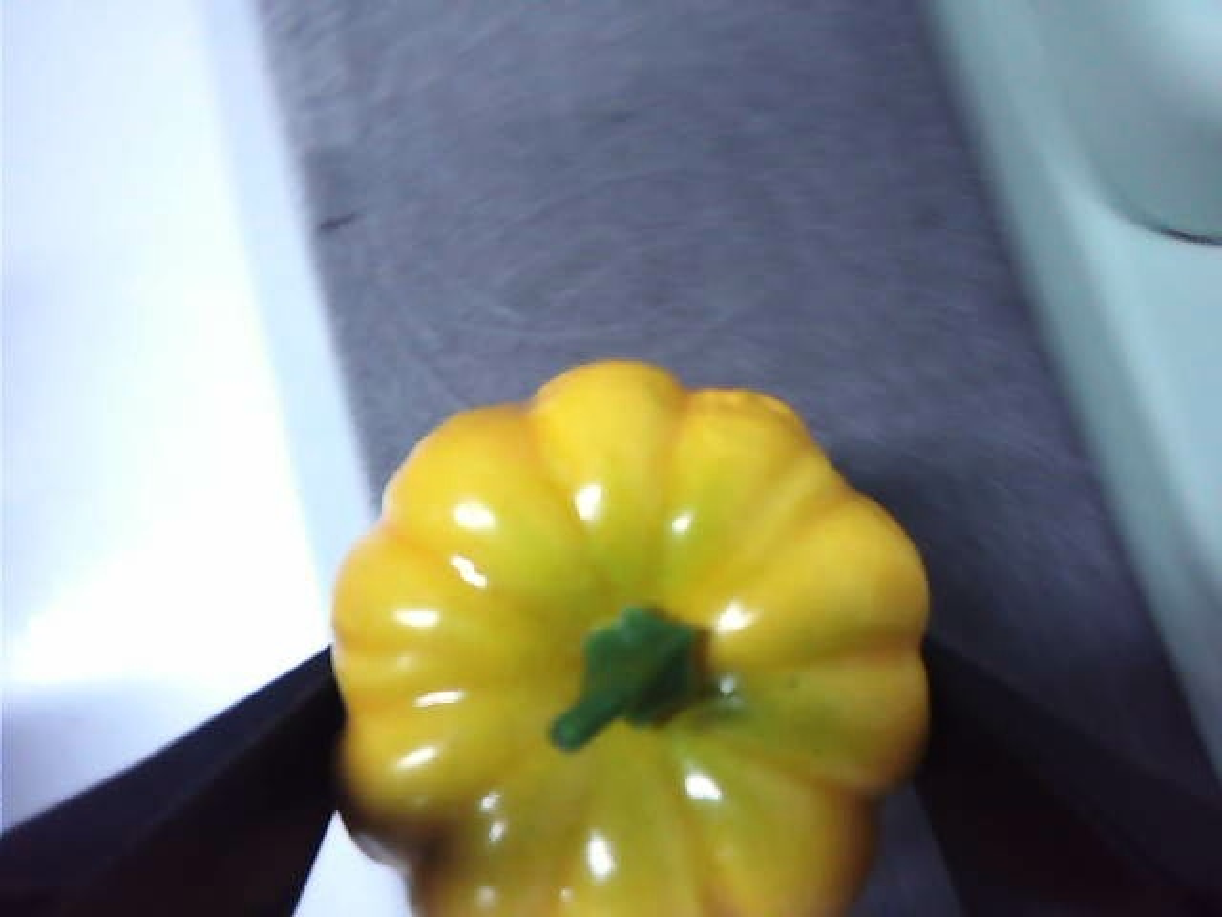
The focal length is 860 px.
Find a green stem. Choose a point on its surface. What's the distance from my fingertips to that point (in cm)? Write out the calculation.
Where the fingertips would meet: at (633, 662), depth ≈ 12.3 cm
Green stem: at (629, 673), depth ≈ 8.6 cm
Forward = object depth − fingertip depth = 8.6 − 12.3 = -3.7 cm
Right of the fingertips ≈ -0.1 cm
Down from the fingertips ≈ -0.8 cm
Total distance = √(forward² + right² + down²) = √((-3.7)² + (-0.1)² + (-0.8)²) = 3.8 cm
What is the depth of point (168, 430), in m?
0.22
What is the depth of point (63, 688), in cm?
20.8
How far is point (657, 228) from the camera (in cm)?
20.7
